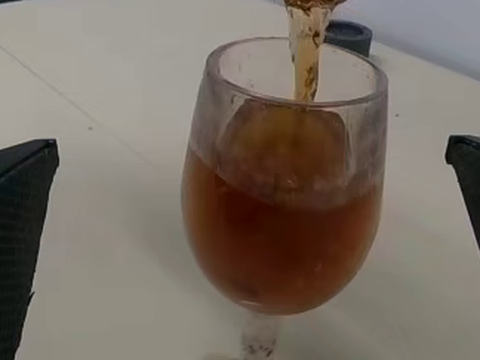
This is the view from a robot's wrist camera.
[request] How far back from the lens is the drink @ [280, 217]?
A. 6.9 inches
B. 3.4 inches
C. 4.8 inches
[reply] A
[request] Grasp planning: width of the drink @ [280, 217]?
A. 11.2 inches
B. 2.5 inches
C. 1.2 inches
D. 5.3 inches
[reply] B
